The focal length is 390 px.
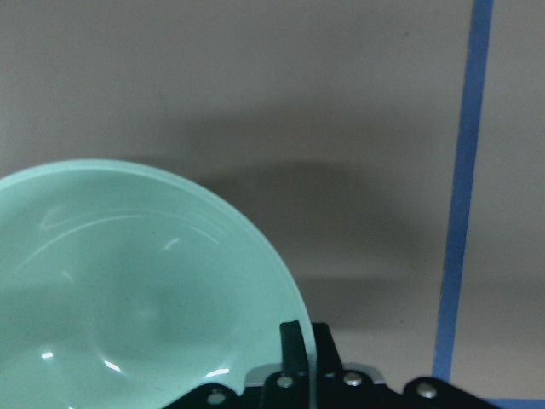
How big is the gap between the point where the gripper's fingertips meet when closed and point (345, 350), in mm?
51

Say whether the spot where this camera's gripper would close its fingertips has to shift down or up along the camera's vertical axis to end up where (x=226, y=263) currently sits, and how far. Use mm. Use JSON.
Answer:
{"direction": "up", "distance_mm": 32}

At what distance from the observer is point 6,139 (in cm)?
18.6

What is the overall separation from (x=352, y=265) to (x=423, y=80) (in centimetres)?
9.4

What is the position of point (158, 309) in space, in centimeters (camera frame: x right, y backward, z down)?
(-5.3, -18.2, 4.8)

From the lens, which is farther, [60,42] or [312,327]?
[60,42]

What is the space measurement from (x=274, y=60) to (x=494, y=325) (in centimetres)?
17.0

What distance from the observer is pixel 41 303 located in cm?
17.0

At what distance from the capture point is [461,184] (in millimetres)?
190

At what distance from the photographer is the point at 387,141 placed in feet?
0.614

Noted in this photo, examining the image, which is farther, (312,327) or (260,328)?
(260,328)

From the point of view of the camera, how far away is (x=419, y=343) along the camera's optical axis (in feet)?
0.661

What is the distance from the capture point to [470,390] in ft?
0.672

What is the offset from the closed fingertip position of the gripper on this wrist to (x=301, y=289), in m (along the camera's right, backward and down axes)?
(0.001, -0.038, -0.016)

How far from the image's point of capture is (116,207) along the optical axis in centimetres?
16.6

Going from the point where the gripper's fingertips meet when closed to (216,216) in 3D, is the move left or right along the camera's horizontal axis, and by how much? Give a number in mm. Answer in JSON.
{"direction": "left", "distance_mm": 37}

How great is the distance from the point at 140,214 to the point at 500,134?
0.169 m

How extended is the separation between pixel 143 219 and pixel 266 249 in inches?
2.15

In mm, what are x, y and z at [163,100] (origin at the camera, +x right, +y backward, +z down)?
(-52, -184, -49)

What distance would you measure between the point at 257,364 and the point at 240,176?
86 mm

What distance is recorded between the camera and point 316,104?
18.5 cm

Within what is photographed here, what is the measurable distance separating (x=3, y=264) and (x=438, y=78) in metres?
0.204

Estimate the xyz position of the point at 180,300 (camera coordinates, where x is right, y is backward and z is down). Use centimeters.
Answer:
(-4.3, -18.1, 4.3)

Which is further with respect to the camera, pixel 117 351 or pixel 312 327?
pixel 117 351

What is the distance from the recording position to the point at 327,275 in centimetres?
19.6
